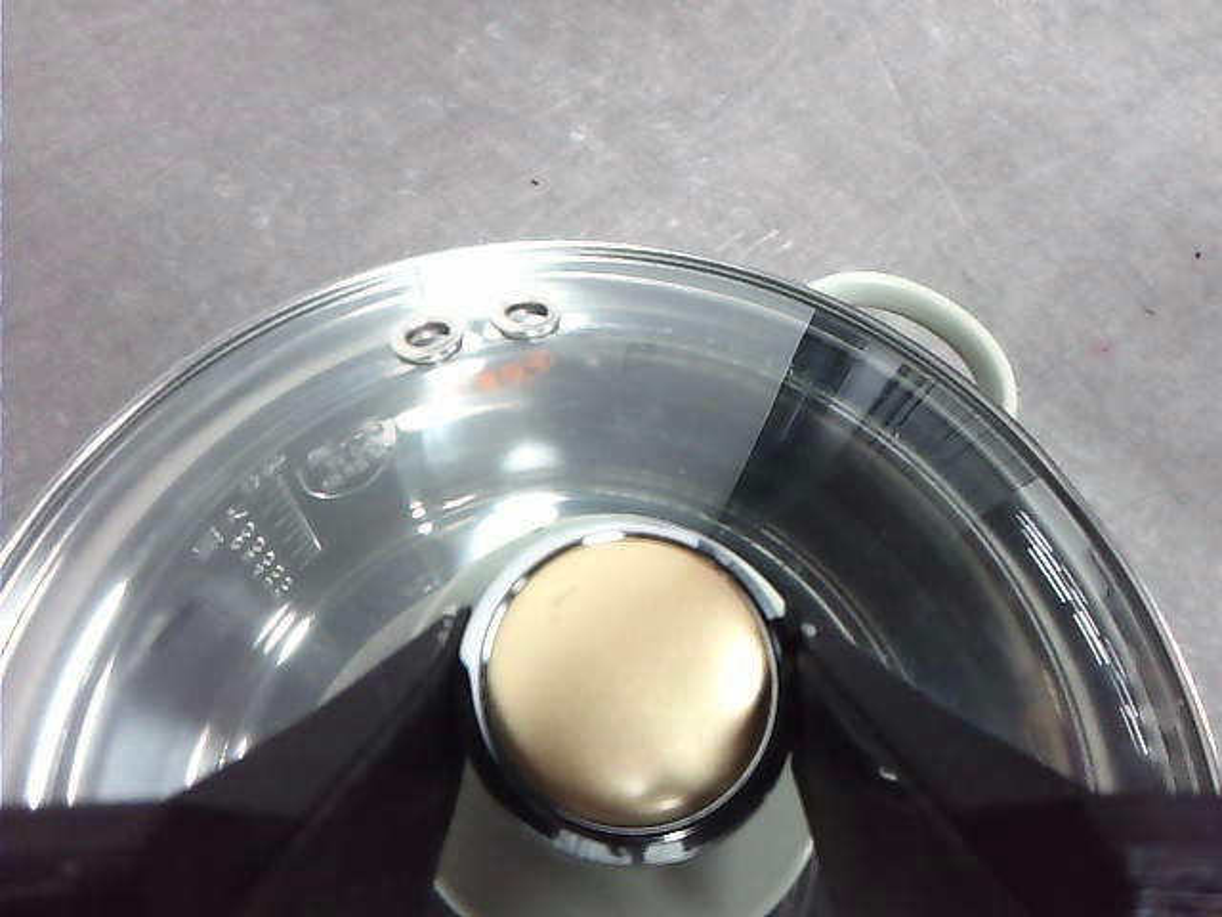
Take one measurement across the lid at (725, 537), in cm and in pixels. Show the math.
True span: about 22.9 cm
Opposite edges: (29, 516), (1111, 550)
Apparent span = sqrt((1111 - 29)^2 + (550 - 516)^2) = 1083 px
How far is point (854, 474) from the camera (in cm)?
21.8
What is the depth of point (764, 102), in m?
0.46
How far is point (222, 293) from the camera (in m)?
0.37
